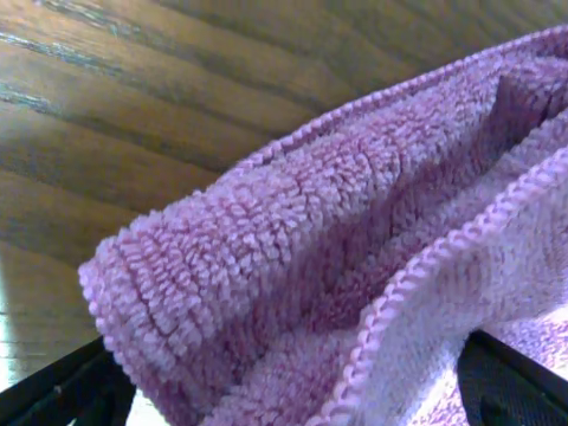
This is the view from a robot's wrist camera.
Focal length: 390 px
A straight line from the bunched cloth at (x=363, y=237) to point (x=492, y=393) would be 4.2 centimeters long.
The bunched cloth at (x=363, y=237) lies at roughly 8.5 centimeters from the camera.
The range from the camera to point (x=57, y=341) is 9.2 centimeters.
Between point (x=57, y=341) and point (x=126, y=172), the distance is 4.4 centimeters.
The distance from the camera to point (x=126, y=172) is 8.6 centimeters.
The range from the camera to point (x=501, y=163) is 8.8 centimeters.
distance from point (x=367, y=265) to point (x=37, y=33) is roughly 8.2 centimeters
